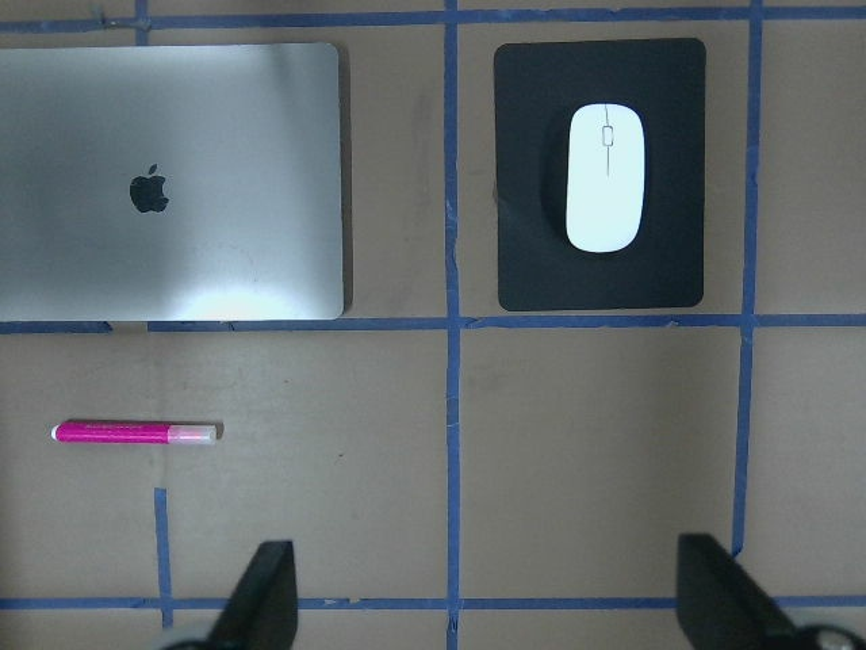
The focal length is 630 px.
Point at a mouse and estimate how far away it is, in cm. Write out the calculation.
Position in the image: (605, 175)
Edge pixels: (602, 252), (608, 104)
Size in the image = sqrt((608 - 602)^2 + (252 - 104)^2) = 148 px
True size ≈ 11.3 cm
Distance from the camera = focal length * true size / size in the image = 630 * 11.3 / 148 = 48.1 cm
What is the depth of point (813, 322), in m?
0.510
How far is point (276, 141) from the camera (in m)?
0.496
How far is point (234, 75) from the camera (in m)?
0.492
